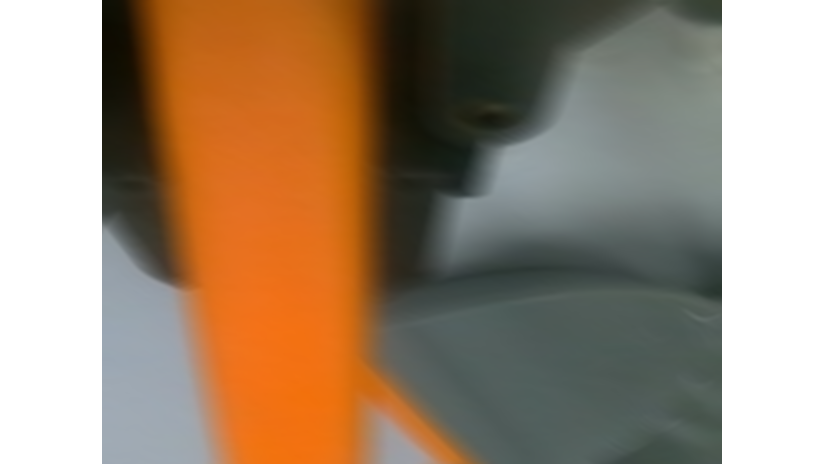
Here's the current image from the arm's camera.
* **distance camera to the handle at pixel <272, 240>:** 7.4 cm
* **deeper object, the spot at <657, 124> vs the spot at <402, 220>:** the spot at <657, 124>
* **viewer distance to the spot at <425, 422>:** 31.7 cm
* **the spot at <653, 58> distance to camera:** 22.1 cm
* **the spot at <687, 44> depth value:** 21.9 cm
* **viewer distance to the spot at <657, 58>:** 22.1 cm
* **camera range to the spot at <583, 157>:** 24.1 cm
